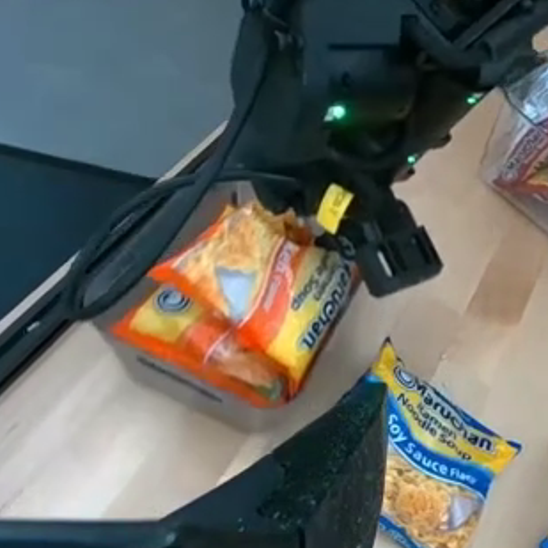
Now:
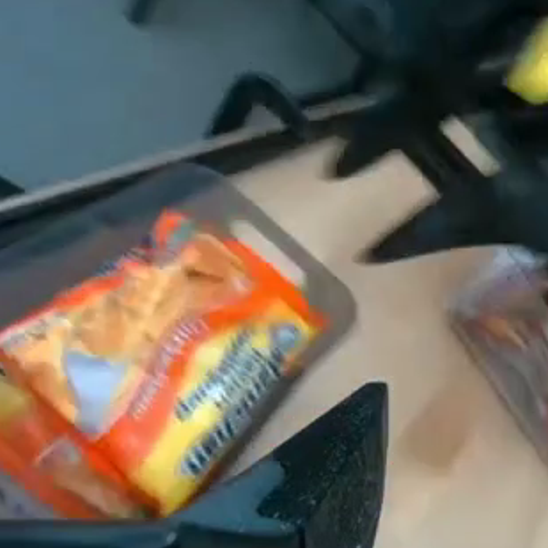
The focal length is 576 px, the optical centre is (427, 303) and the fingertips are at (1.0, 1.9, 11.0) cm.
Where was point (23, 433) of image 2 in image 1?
[192, 344]
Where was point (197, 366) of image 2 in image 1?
[300, 272]
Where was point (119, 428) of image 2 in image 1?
[256, 318]
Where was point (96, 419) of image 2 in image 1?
[241, 312]
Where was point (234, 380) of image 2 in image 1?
[325, 281]
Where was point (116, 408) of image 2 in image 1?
[252, 304]
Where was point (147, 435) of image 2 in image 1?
[275, 323]
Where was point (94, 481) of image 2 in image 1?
[244, 366]
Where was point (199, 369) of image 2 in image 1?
[301, 274]
